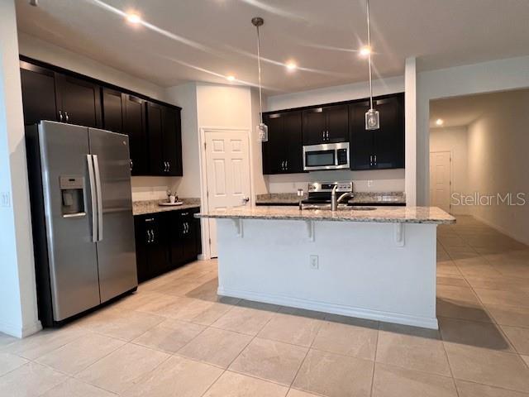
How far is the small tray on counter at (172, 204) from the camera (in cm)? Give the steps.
Endpoints: (158, 204), (183, 203)
Real size ≈ 38.5 cm
Size in the image = √((183 − 158)² + (204 − 203)²) = 25 px
Focal length ≈ 300 px
Distance = focal length × real size ÷ size in the image = 300 × 38.5 ÷ 25 = 462.0 cm
